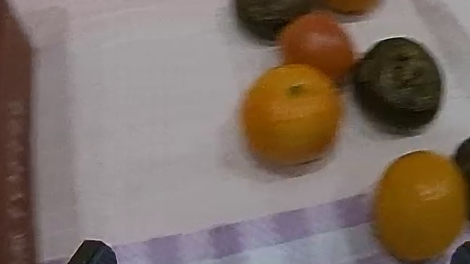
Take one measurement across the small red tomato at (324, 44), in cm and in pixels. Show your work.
Real size ≈ 3.3 cm
Opposite edges: (282, 29), (353, 55)
Apparent size = √((353 - 282)² + (55 - 29)²) = 76 px
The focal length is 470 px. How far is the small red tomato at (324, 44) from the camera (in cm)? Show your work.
Depth = focal length × real size / apparent size = 470 × 3.3 / 76 = 20.4 cm
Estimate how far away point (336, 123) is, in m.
0.183
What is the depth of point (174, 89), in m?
0.216
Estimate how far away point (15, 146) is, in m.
0.176
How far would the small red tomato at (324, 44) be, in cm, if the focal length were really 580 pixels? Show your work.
Depth = focal length × real size / apparent size = 580 × 3.3 / 76 = 25.2 cm
